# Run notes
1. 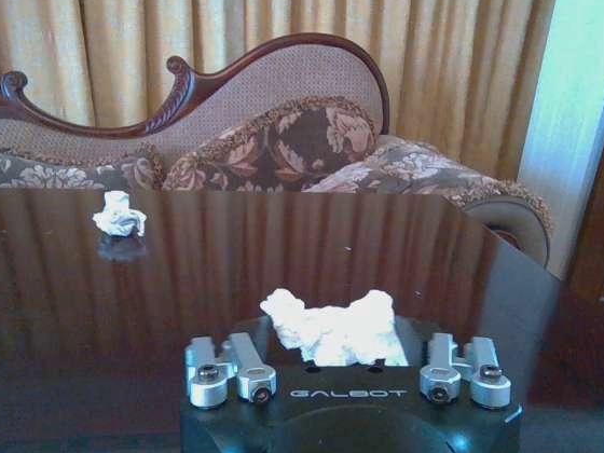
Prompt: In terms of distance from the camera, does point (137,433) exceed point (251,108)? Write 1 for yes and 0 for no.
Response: 0

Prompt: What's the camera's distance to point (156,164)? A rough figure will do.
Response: It's about 147 centimeters away.

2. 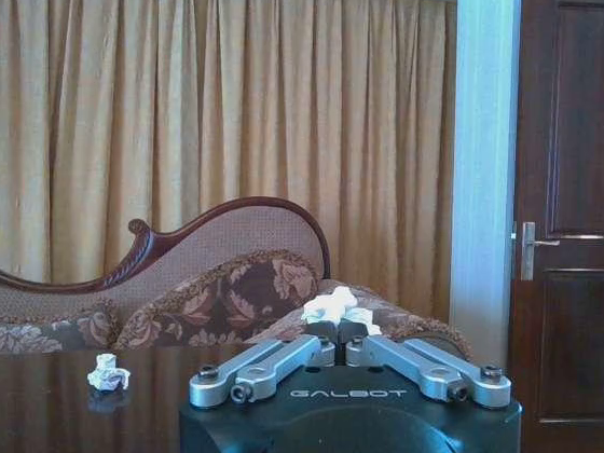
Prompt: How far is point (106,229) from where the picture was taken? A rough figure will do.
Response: 219 centimeters or so.

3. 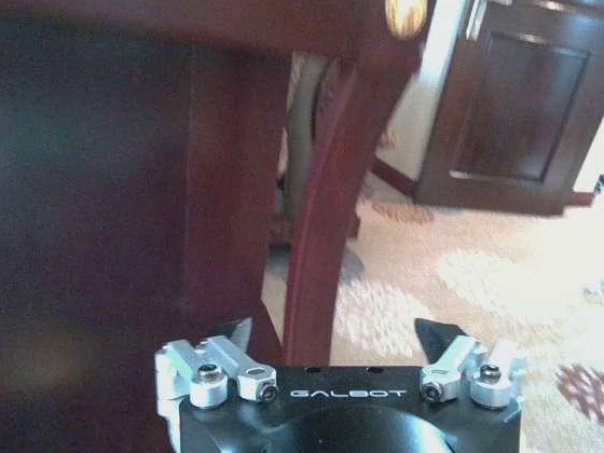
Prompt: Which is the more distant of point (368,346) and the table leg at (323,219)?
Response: It would be point (368,346).

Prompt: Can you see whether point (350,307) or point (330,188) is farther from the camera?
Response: Point (350,307) is deeper.

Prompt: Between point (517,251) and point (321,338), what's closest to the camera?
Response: Closer: point (321,338)

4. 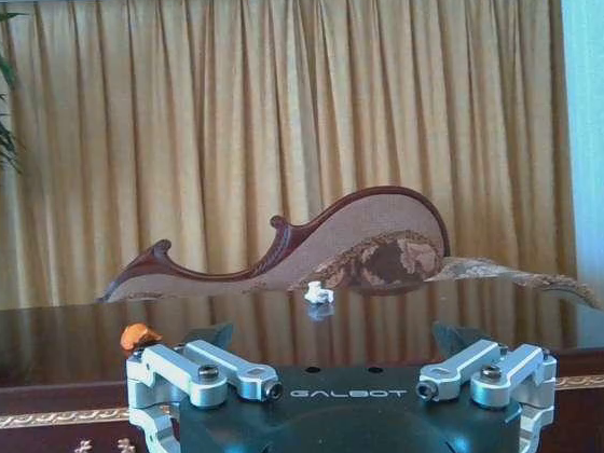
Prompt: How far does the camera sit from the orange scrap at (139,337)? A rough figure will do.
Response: I'd say 52 centimeters.

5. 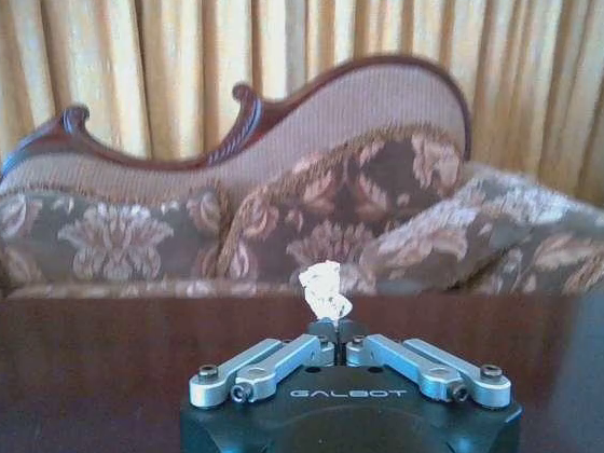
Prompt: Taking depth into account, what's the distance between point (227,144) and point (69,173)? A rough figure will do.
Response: Roughly 52 centimeters.

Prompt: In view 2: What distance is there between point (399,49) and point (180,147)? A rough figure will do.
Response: Around 145 centimeters.

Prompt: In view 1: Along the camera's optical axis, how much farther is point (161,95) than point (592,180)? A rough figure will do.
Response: 57 centimeters behind.

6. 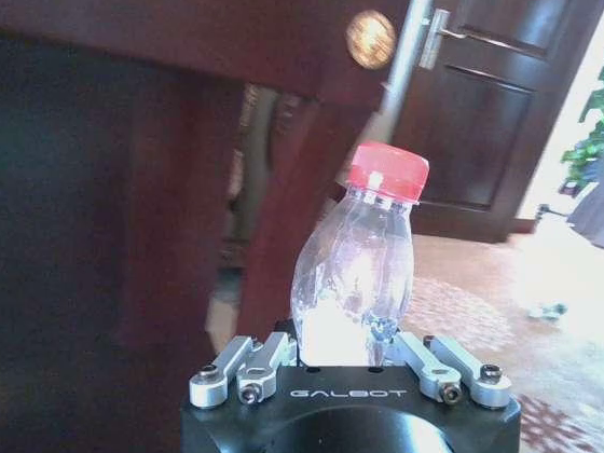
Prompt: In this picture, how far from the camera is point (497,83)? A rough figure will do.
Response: Roughly 180 centimeters from the viewpoint.

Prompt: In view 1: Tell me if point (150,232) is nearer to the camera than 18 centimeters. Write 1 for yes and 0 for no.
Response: 0

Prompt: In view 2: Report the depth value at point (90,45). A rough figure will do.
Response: Estimated at 216 centimeters.

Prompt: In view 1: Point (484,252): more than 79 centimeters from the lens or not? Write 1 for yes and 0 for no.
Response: 0

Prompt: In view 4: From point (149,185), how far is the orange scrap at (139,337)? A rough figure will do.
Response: Best guess: 222 centimeters.

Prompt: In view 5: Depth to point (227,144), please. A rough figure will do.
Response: Depth: 149 centimeters.

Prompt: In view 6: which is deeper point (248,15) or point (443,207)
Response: Point (443,207) lies farther out.

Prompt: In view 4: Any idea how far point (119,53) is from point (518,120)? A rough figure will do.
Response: About 247 centimeters apart.

